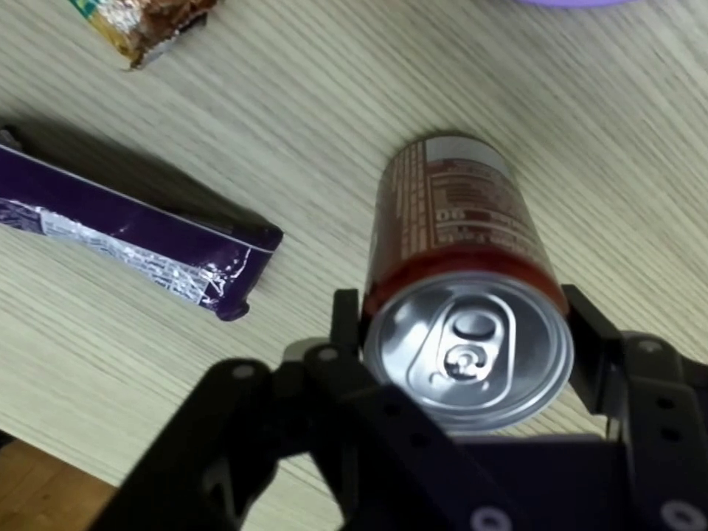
In this image, which is closer: the purple wrapped bar seen at <108, 221> or the red can seen at <462, 199>?
the red can
Out of pixel <60, 464> and pixel <497, 346>, which is closer in?
pixel <497, 346>
What is the distance between pixel <300, 47> and the purple wrapped bar seen at <108, 221>, measured point to point?
10 cm
i need the depth for pixel <391, 156>
22 cm
Could you estimate how far pixel <457, 381> is from the camera?
14 cm
10 cm — is pixel <300, 47> closer than that to the camera? True or false?
false
